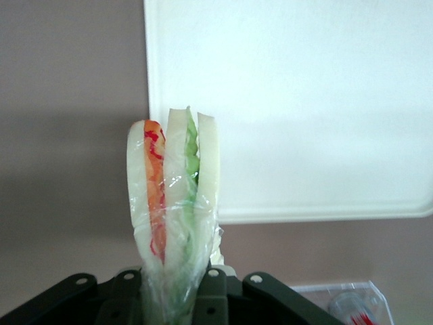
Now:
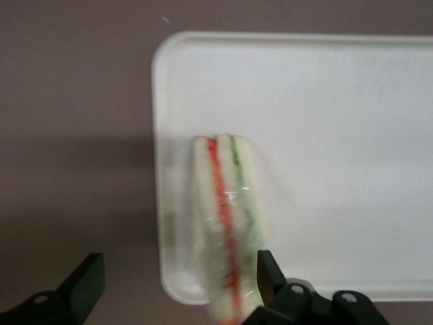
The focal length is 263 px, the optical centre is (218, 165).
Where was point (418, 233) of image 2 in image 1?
[375, 164]
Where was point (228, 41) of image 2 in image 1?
out of view
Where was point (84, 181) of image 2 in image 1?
[85, 115]
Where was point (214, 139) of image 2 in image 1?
moved
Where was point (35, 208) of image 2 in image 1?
[39, 140]
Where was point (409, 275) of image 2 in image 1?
[366, 200]
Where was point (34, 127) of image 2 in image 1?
[34, 60]
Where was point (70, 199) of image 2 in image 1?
[73, 131]
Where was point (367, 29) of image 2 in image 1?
out of view
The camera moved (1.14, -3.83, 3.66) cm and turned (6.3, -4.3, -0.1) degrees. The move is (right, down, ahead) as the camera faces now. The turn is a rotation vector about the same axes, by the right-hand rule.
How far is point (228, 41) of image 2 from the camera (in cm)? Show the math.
Match in image 1: out of view, so can't triangulate
Estimated depth ≈ 22.9 cm
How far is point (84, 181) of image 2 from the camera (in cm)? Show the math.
Match in image 1: (85, 115)
Lens distortion: small
Without the rotation = (85, 115) rotated by (-6.3, 4.3, 0.1) degrees = (111, 145)
Disparity in y = 145 − 181 = -36 px
Pixels from centre = 145 − 165 = -20 px
Depth = (focal length × move down − pixels from centre × move ahead) / disparity = (263 × (-3.83) − (-20) × 3.66) / (-36) = (-1007.29 − (-73.2)) / (-36) = -934.09 / (-36) = 25.9 cm
